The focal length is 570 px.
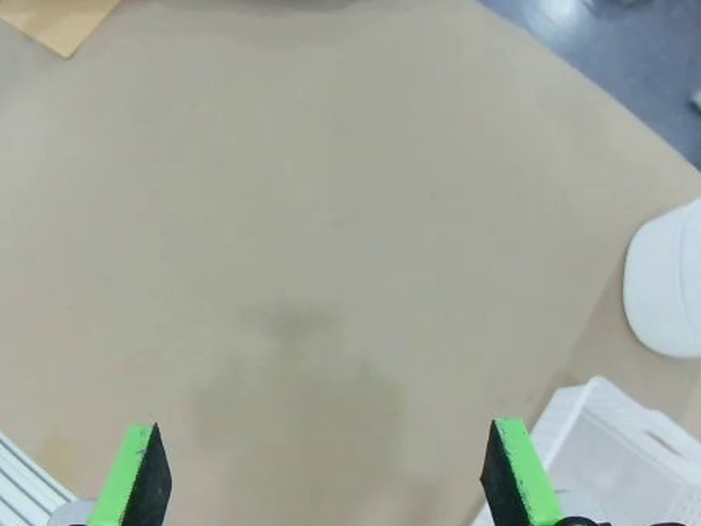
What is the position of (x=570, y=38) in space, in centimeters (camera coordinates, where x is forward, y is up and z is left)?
(155.0, 68.5, -67.1)

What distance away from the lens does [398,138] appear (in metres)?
0.492

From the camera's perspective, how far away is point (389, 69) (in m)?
0.503

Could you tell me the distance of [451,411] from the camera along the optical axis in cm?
45.6

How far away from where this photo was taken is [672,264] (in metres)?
0.407

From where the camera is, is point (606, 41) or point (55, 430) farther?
point (606, 41)

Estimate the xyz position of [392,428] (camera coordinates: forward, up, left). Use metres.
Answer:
(0.450, -0.135, -0.035)

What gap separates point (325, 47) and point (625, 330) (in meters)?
0.381

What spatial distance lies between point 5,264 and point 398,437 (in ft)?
1.232

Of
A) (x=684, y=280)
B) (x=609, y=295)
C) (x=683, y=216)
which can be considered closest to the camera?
(x=684, y=280)

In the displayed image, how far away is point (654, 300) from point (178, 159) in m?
0.424

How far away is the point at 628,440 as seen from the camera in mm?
457

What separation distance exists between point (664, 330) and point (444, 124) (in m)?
0.266

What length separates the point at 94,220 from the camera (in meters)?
0.456

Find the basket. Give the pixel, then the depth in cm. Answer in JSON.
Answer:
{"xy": [617, 489], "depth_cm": 45.5}

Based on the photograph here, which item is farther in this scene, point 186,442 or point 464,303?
point 464,303

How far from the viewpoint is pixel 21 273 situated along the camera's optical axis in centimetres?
44.2

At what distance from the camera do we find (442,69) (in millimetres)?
508
